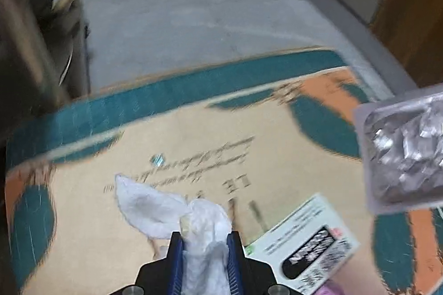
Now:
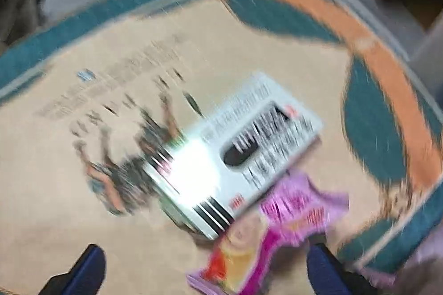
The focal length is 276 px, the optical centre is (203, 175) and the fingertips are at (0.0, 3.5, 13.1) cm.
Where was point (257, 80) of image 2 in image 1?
[313, 201]
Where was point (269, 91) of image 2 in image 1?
[321, 211]
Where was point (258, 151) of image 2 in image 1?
[309, 266]
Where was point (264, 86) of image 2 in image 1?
[318, 208]
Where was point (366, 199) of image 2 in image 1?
out of view
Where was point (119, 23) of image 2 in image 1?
[189, 106]
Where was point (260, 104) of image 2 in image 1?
[314, 225]
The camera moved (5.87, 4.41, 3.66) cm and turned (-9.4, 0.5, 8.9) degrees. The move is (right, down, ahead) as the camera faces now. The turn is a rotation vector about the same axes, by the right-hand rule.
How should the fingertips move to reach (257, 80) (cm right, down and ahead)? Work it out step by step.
Same point in image 1: (313, 201)
Lens distortion: too large to triangulate
Estimated depth ≈ 21.2 cm
Right of the camera ≈ 4.4 cm
Down from the camera ≈ -7.7 cm
From the fingertips = (right, down, depth) - fingertips = (4.4, -7.7, 21.2) - (0.0, 3.5, 13.1) = (4.4, -11.2, 8.1) cm
Would the fingertips close on that exact spot? no
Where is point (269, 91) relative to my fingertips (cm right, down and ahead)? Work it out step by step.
Same point in image 1: (321, 211)
Lens distortion: too large to triangulate
Estimated depth ≈ 20.8 cm
Right of the camera ≈ 5.2 cm
Down from the camera ≈ -6.7 cm
From the fingertips = (right, down, depth) - fingertips = (5.2, -6.7, 20.8) - (0.0, 3.5, 13.1) = (5.2, -10.2, 7.7) cm
Would the fingertips close on that exact spot? no
